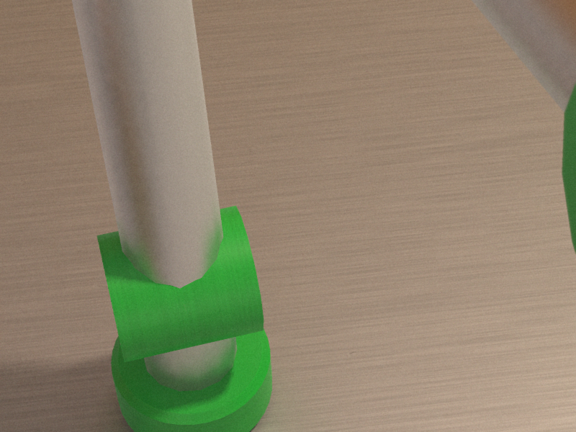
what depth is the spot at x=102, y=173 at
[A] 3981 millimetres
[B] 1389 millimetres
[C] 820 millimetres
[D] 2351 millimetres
[C] 820 millimetres
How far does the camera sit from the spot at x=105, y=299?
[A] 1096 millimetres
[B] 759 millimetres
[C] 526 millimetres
[B] 759 millimetres
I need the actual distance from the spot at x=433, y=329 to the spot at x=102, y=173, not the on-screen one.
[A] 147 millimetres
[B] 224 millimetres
[B] 224 millimetres
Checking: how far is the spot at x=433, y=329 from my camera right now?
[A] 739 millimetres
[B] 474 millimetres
[A] 739 millimetres
